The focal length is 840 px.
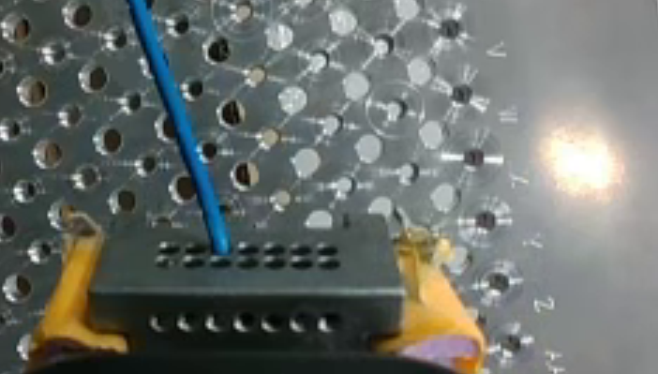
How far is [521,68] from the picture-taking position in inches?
11.03

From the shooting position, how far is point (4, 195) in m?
0.27

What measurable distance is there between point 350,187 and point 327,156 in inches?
0.50

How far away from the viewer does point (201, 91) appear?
27.7 centimetres

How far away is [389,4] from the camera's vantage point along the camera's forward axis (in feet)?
0.90

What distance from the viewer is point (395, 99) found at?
0.913ft

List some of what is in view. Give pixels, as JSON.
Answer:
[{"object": "black connector", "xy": [243, 276]}, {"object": "blue cable", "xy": [156, 60]}]

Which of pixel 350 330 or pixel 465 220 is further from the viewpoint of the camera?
pixel 465 220

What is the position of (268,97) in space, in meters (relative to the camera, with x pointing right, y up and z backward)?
(-0.020, 0.029, -0.276)

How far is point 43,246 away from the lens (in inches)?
10.80

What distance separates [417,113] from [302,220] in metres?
0.05

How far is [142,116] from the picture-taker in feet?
0.89

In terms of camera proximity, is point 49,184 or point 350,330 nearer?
point 350,330

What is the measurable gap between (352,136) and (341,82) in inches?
0.69

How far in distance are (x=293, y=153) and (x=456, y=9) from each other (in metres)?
0.07

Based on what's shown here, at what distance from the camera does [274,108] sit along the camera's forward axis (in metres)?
0.28

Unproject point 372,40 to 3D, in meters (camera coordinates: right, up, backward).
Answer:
(0.014, 0.047, -0.276)
